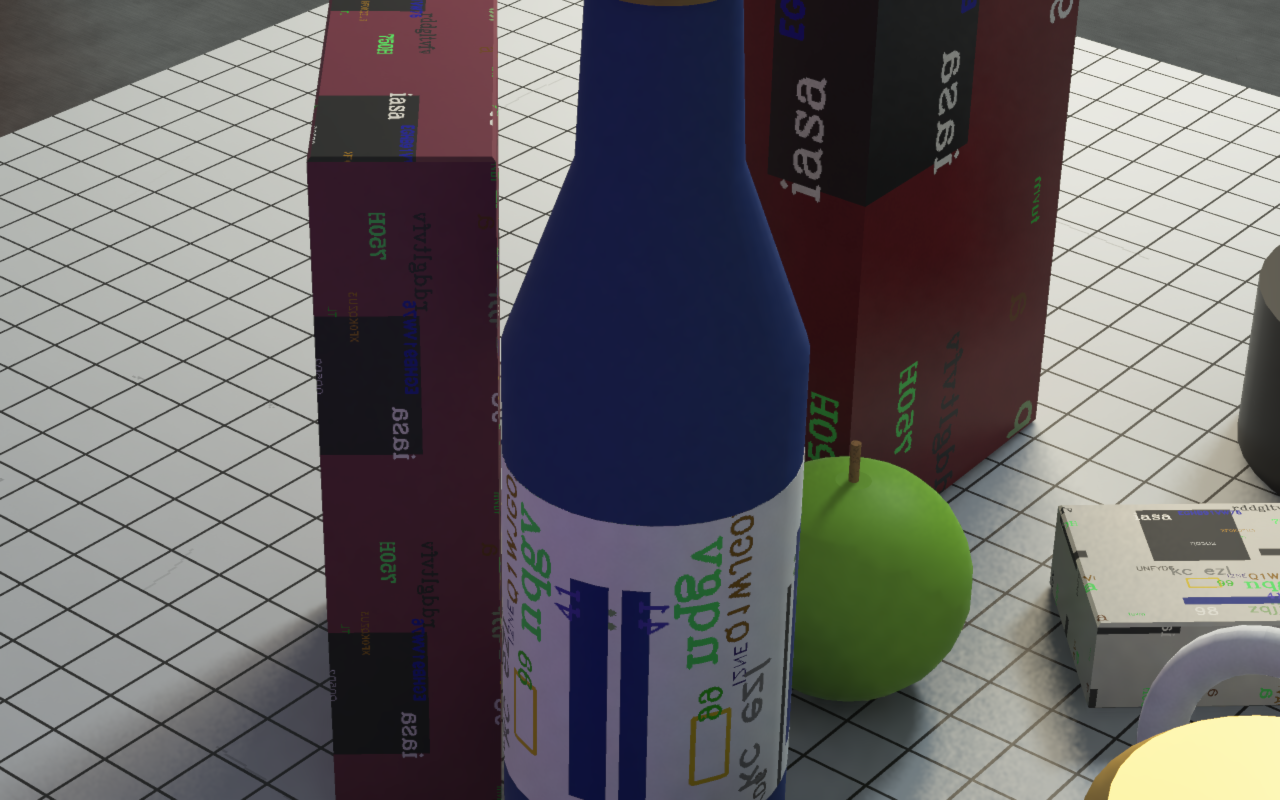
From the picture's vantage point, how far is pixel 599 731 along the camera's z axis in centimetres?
55.7

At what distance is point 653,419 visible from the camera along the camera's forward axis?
1.703ft

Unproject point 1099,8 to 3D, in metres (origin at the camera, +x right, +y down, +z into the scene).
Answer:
(0.494, -0.421, 3.021)

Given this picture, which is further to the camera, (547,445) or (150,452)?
(150,452)

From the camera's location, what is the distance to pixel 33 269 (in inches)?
33.92

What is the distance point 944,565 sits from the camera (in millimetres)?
653

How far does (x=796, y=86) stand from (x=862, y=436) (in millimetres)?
95

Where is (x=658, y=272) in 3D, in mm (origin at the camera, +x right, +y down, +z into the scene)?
(3, -23, 514)

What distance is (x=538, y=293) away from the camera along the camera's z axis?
0.529 metres

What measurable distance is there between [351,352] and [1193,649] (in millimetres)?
182

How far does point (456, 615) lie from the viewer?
0.615 metres

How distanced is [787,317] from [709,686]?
0.076 m

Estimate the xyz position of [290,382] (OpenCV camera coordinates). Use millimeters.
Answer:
(-100, -5, 805)

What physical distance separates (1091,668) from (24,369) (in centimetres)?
32.4

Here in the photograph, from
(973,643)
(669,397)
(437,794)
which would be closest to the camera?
(669,397)

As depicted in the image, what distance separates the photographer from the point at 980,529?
2.442 feet

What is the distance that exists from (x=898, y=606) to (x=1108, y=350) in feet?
0.688

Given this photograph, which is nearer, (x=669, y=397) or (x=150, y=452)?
(x=669, y=397)

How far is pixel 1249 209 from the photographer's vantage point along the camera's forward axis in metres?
0.913

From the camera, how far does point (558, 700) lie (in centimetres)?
55.8

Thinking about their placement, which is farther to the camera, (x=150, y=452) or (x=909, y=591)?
(x=150, y=452)

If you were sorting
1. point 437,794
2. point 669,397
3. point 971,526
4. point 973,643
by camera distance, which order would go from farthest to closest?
1. point 971,526
2. point 973,643
3. point 437,794
4. point 669,397

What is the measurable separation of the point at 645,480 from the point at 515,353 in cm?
3.5
